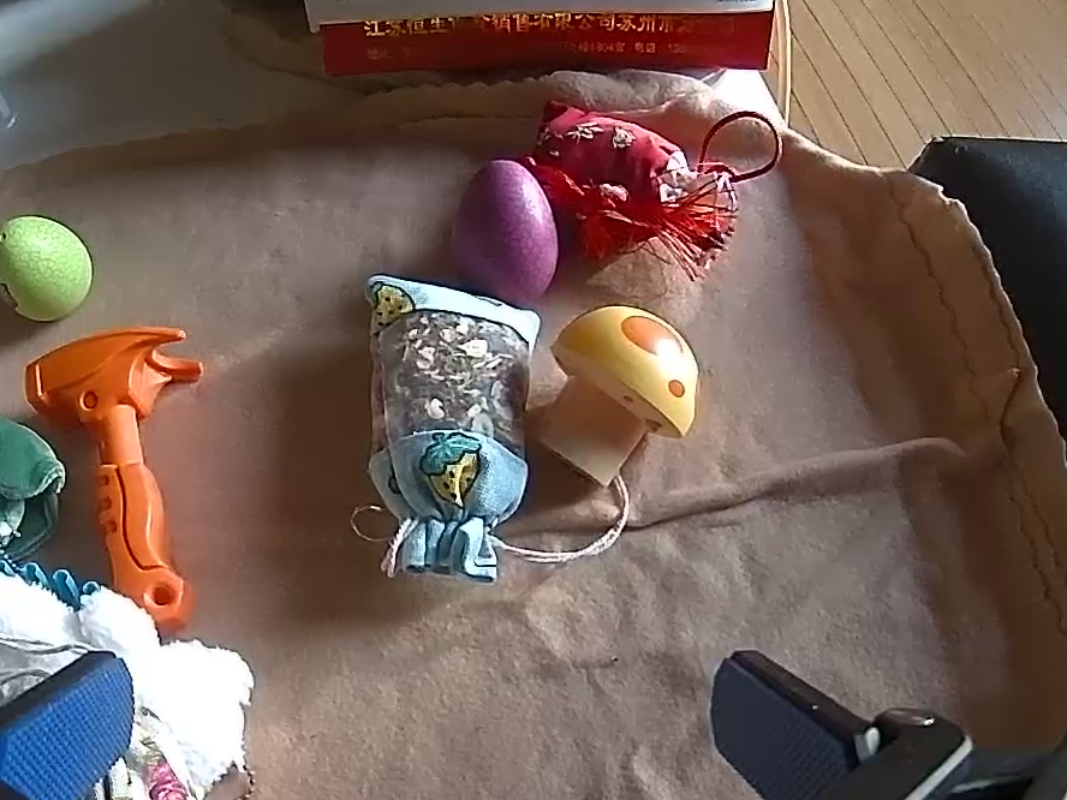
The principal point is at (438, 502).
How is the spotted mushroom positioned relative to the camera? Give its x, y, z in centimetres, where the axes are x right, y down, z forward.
(6.7, -3.7, 30.4)

